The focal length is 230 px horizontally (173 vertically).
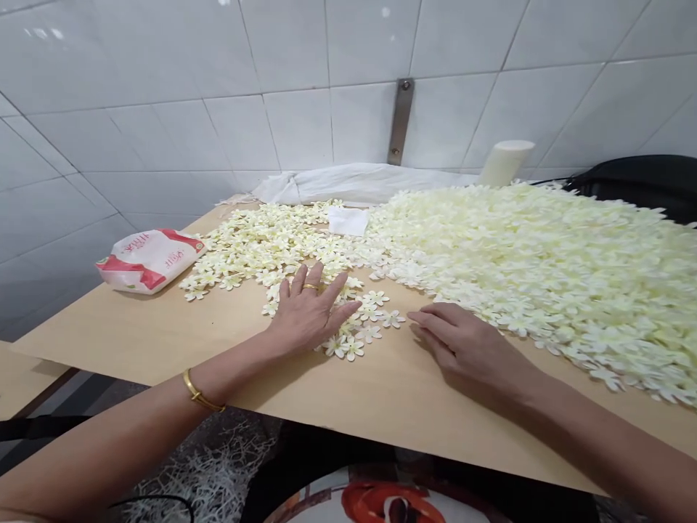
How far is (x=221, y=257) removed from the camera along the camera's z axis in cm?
39.6

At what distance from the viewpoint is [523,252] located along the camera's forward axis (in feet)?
1.051

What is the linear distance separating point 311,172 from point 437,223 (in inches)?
14.41

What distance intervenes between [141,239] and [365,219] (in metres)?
0.385

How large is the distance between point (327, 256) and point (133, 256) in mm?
310

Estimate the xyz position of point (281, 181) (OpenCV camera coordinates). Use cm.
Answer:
(-17.2, -26.8, 56.5)

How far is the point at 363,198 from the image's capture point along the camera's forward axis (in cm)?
56.8

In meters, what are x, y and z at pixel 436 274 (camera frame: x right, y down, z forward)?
(0.130, 0.026, 0.356)

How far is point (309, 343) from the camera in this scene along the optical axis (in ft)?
0.797

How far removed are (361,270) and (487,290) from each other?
180 millimetres

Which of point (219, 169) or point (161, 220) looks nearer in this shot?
point (219, 169)

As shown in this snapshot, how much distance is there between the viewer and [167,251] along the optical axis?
0.352 m

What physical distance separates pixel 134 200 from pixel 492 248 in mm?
1139

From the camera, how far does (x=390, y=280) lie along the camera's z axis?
1.220ft

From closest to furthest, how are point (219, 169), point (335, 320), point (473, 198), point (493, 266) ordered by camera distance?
point (335, 320) → point (493, 266) → point (473, 198) → point (219, 169)

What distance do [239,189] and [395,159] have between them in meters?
0.469

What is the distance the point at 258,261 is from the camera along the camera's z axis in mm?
379

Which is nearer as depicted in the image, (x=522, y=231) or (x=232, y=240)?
(x=522, y=231)

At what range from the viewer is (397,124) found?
49.5cm

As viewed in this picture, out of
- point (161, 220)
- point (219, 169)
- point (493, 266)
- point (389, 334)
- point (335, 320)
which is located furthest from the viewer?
point (161, 220)

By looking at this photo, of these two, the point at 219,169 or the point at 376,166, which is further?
the point at 219,169

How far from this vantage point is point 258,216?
0.495m

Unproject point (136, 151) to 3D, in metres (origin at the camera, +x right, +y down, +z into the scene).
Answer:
(-0.631, -0.437, 0.623)
